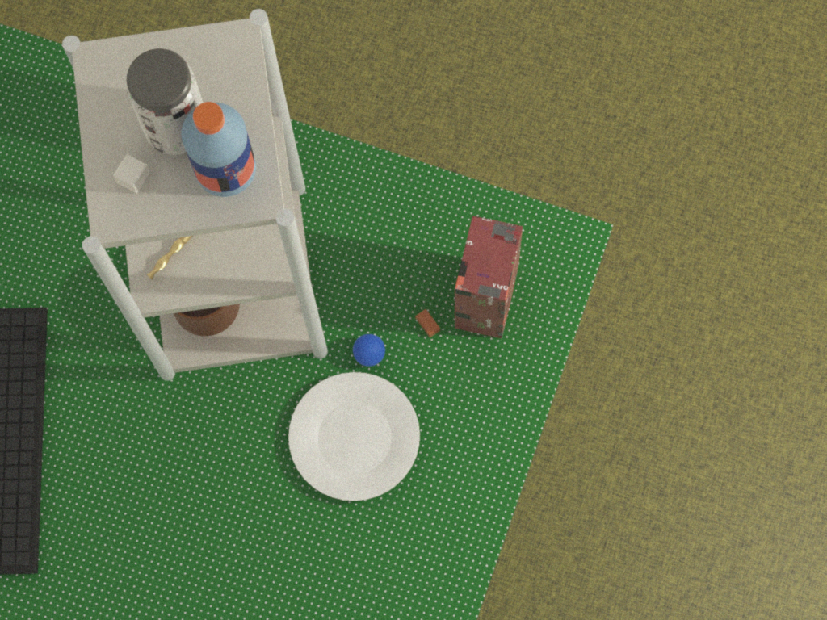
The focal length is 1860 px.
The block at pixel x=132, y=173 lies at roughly 6.4 ft from the camera.
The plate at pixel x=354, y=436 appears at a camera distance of 8.1 ft.
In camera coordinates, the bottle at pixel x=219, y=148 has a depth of 6.2 ft.
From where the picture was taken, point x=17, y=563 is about 7.9 ft away.
